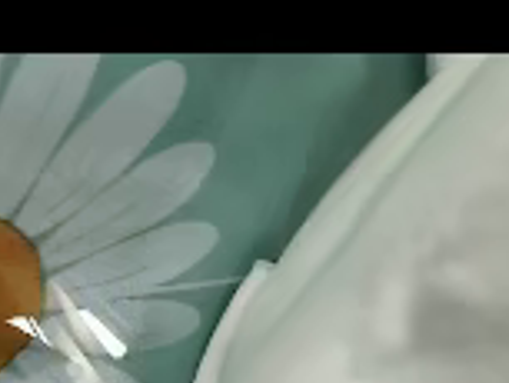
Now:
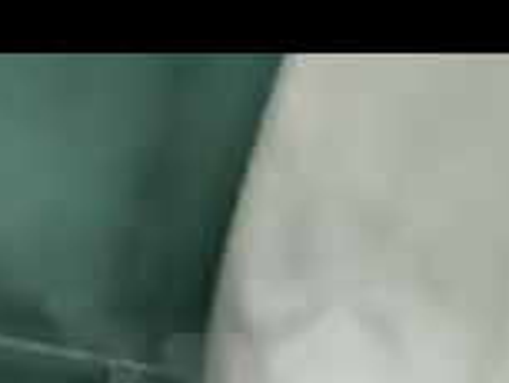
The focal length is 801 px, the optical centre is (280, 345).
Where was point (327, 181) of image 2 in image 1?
out of view
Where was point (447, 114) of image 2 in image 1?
out of view
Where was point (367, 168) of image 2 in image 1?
out of view
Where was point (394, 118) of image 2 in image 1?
out of view
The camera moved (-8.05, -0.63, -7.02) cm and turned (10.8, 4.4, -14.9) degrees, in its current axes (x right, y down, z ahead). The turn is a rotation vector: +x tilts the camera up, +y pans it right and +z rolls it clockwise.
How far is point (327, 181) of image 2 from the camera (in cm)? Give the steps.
In image 1: out of view, so can't triangulate
Estimated depth ≈ 18.4 cm
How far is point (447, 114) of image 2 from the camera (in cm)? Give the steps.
In image 1: out of view, so can't triangulate
Estimated depth ≈ 19.7 cm
